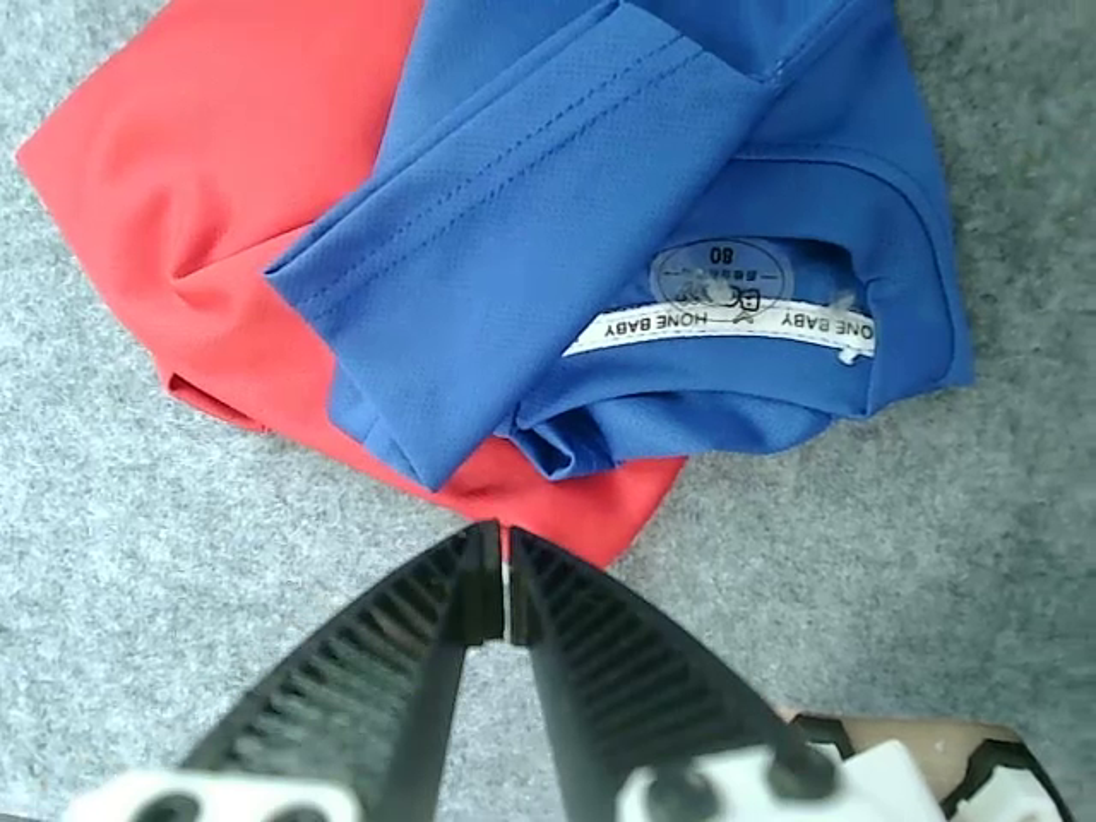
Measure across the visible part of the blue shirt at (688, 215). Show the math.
True size ≈ 16.4 cm
Edge pixels: (275, 266), (943, 184)
Size in pixels = sqrt((943 - 275)^2 + (266 - 184)^2) = 673 px
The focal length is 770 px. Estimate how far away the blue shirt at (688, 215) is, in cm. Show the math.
Distance from the camera = focal length * true size / size in pixels = 770 * 16.4 / 673 = 18.8 cm
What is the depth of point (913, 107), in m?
0.194
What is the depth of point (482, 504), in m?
0.218
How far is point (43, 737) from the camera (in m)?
0.288
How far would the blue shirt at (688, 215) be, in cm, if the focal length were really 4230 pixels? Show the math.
Distance from the camera = focal length * true size / size in pixels = 4230 * 16.4 / 673 = 103.1 cm
